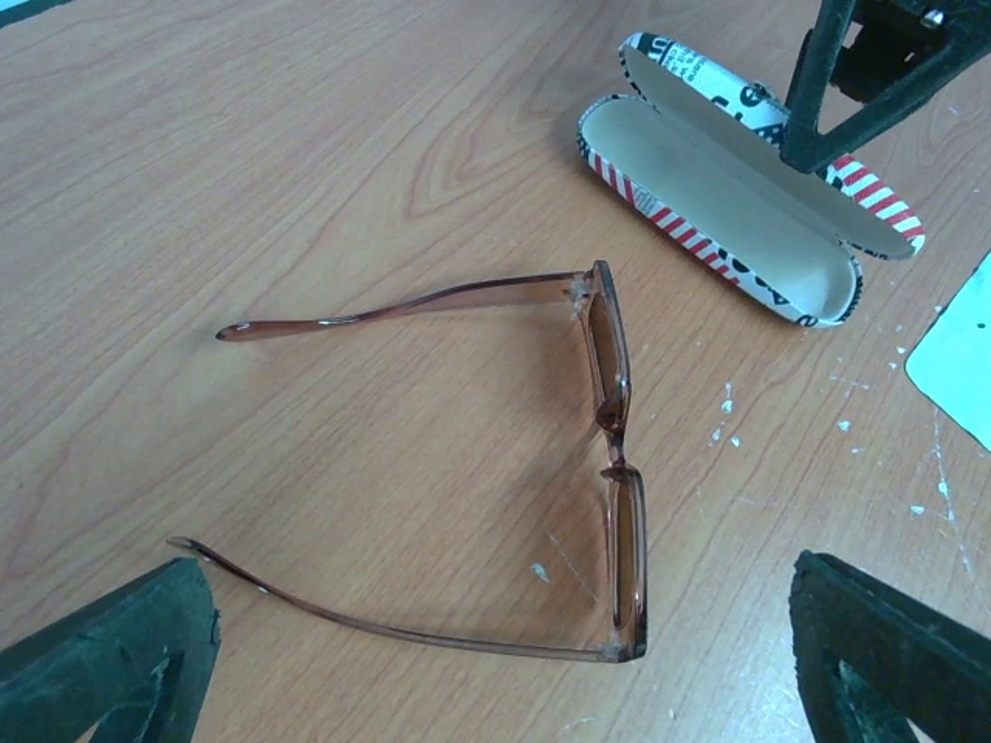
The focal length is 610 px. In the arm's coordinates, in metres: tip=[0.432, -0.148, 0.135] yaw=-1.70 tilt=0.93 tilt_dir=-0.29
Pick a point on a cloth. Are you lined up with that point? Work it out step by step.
Cloth: at (960, 349)
Spot straight below the gripper: (425, 644)
Gap right in the image ≈ 0.275 m
Gap up in the image ≈ 0.146 m
Image right, in the arm's axes = (cos(yaw), sin(yaw)) = (cos(-1.70), sin(-1.70)) = (-0.129, -0.992)
Image up, in the arm's axes = (-sin(yaw), cos(yaw)) = (0.992, -0.129)
Move = gap right * image right + gap up * image up = 0.275 * (-0.129, -0.992) + 0.146 * (0.992, -0.129) = (0.109, -0.292) m
New position = tip + move = (0.432, -0.148) + (0.109, -0.292) = (0.541, -0.440) m
Length of the move = sqrt(0.109^2 + (-0.292)^2) = 0.312 m
Lined up (within 0.02 m)? 0.312 >= 0.02, so no
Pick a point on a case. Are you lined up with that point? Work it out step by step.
Case: at (728, 186)
Spot straight below the gripper: (425, 644)
Gap right in the image ≈ 0.137 m
Gap up in the image ≈ 0.208 m
Image right, in the arm's axes = (cos(yaw), sin(yaw)) = (cos(-1.70), sin(-1.70)) = (-0.129, -0.992)
Image up, in the arm's axes = (-sin(yaw), cos(yaw)) = (0.992, -0.129)
Move = gap right * image right + gap up * image up = 0.137 * (-0.129, -0.992) + 0.208 * (0.992, -0.129) = (0.189, -0.163) m
New position = tip + move = (0.432, -0.148) + (0.189, -0.163) = (0.621, -0.311) m
Length of the move = sqrt(0.189^2 + (-0.163)^2) = 0.250 m
Lined up (within 0.02 m)? 0.250 >= 0.02, so no
